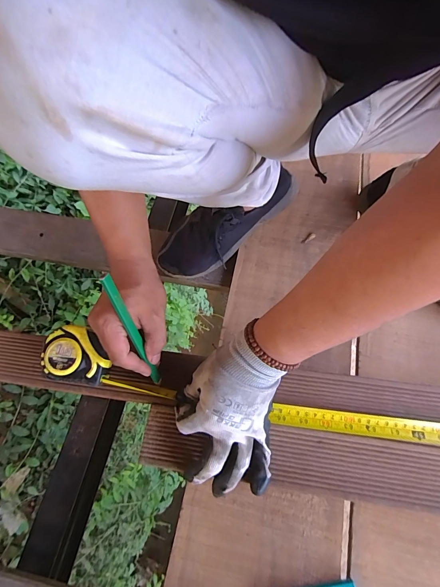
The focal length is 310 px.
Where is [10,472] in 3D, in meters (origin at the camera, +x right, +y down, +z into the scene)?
(-0.896, 0.769, 1.347)

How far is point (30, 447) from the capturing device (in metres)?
1.417

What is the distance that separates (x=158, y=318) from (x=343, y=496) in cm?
27.6

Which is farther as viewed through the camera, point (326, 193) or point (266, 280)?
point (326, 193)

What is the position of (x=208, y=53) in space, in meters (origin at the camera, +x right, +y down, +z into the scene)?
(-0.007, -0.140, 0.184)

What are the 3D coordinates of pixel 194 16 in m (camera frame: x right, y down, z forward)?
(-0.014, -0.152, 0.173)

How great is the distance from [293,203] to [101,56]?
1.439 feet

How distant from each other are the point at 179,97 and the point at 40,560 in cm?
57.2

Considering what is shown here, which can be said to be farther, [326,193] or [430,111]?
[326,193]

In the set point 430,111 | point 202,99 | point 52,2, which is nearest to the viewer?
point 52,2

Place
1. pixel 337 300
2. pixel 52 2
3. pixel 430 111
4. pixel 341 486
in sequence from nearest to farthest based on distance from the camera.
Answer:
pixel 52 2 → pixel 337 300 → pixel 430 111 → pixel 341 486

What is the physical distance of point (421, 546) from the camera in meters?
0.351

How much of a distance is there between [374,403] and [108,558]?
1907 millimetres

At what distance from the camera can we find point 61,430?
1458 millimetres

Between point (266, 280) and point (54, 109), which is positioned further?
point (266, 280)

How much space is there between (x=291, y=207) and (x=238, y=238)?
0.386 feet

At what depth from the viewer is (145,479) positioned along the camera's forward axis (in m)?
1.773

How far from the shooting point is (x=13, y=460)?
1352 mm

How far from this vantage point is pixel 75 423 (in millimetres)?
500

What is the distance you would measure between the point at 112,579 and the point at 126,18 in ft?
7.555

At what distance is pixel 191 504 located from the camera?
1.228ft

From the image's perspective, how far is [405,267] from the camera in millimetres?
193

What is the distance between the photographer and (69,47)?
138mm
